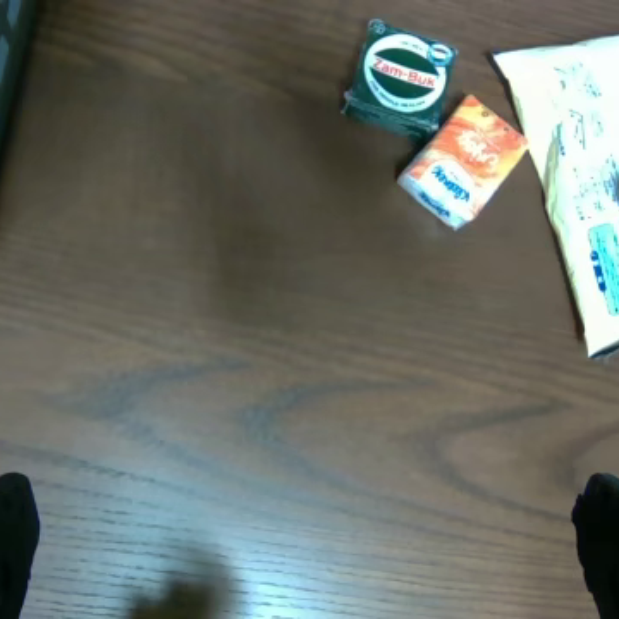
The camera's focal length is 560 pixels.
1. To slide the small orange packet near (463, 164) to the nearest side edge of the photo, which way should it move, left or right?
Right.
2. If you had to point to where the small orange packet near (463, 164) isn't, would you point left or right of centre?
Left.
